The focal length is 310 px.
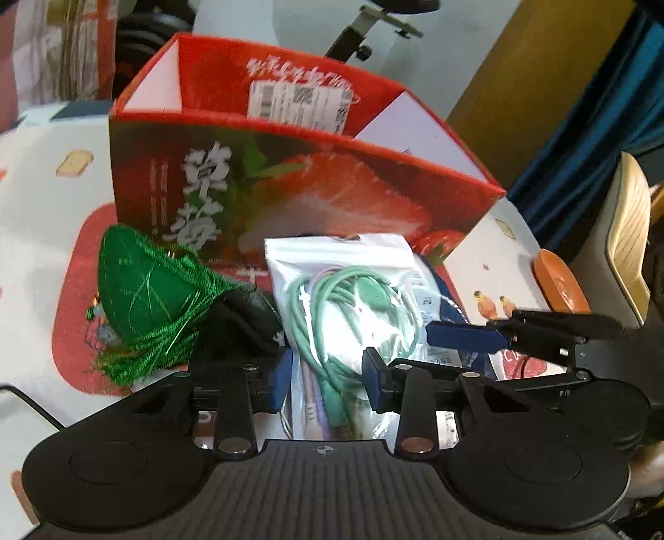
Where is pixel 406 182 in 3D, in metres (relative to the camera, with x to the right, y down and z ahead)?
(0.057, -0.069, 0.207)

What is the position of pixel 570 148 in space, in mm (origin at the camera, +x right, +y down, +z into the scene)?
(729, -393, 648)

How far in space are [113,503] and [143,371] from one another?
0.422 ft

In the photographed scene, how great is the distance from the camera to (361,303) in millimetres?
169

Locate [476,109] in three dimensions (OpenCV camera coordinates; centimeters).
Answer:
(36.6, -41.4, 60.7)

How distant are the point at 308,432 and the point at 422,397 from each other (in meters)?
0.085

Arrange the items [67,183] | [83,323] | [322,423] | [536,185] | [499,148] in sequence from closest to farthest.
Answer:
[322,423]
[83,323]
[67,183]
[499,148]
[536,185]

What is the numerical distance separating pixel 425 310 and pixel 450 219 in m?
0.087

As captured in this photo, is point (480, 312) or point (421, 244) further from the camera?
point (480, 312)

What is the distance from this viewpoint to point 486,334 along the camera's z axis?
0.175 meters

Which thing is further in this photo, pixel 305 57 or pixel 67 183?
pixel 305 57

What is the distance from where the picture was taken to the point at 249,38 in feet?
2.230

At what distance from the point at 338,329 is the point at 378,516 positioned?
11.9 cm

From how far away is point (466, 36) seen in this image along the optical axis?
592 mm

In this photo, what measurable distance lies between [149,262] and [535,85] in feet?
2.904

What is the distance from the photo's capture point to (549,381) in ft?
0.361

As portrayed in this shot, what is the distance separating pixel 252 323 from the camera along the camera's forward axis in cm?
15.2

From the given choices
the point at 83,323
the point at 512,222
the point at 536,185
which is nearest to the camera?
the point at 83,323

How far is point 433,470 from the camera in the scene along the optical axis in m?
0.052

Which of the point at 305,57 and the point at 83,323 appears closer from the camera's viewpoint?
the point at 83,323

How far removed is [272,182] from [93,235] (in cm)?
17.0

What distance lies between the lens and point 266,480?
0.051m

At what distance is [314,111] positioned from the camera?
14.18 inches
